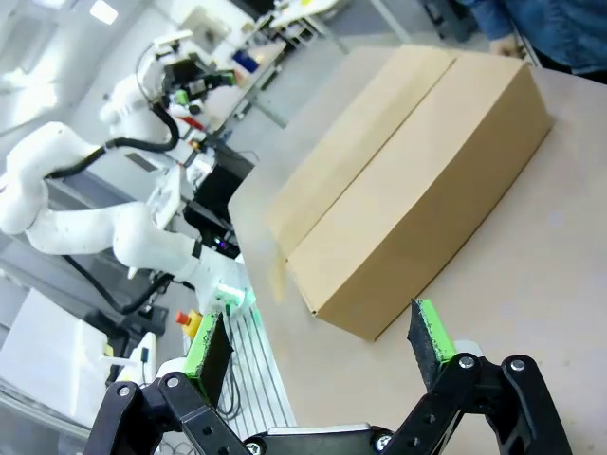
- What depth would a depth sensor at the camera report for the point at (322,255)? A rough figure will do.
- 42cm
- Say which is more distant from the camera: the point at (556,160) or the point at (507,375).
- the point at (556,160)
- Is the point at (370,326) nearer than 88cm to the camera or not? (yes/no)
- yes
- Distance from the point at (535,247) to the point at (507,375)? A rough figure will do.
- 30cm
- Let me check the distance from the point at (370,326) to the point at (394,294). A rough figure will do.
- 5cm
